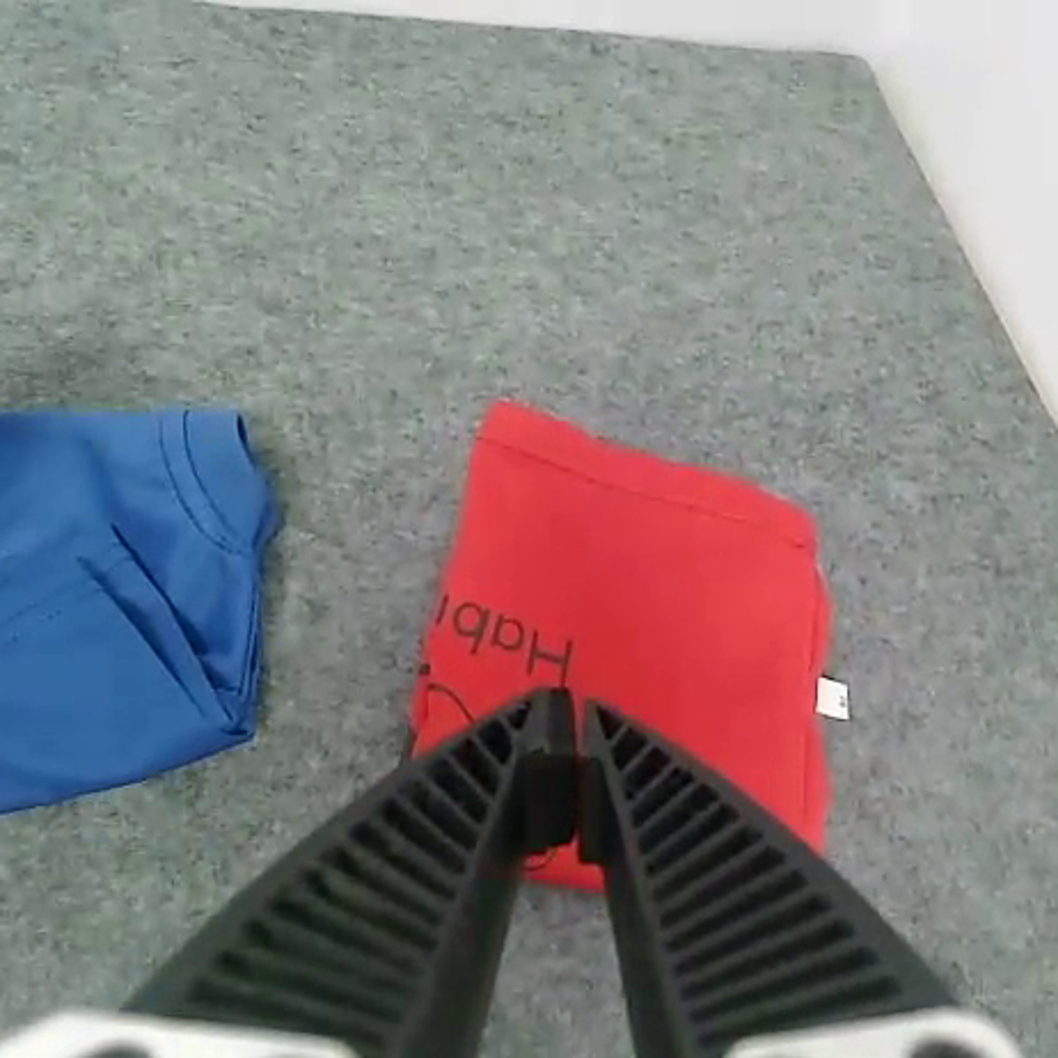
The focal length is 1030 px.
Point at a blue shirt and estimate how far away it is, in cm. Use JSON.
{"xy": [76, 550], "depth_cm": 32.8}
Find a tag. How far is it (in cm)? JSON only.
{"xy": [834, 708], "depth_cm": 40.1}
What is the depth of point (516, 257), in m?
0.465
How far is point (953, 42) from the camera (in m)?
0.564
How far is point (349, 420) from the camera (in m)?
0.401
